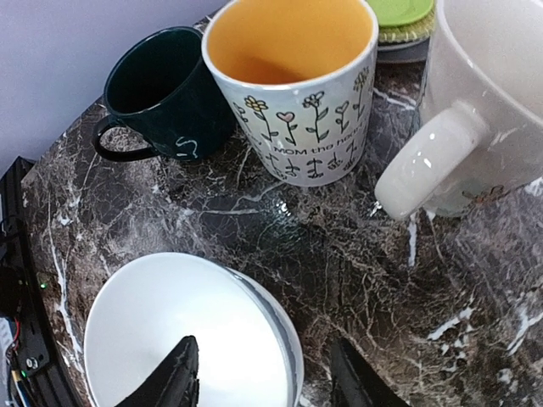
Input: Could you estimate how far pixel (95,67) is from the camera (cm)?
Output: Around 31.7cm
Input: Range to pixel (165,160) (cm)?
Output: Around 25.8cm
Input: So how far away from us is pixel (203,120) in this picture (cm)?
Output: Around 20.3cm
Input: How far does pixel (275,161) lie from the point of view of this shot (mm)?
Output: Around 183mm
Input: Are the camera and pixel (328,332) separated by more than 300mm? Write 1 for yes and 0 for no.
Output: 0
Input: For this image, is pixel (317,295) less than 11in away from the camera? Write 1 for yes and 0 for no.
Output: 1
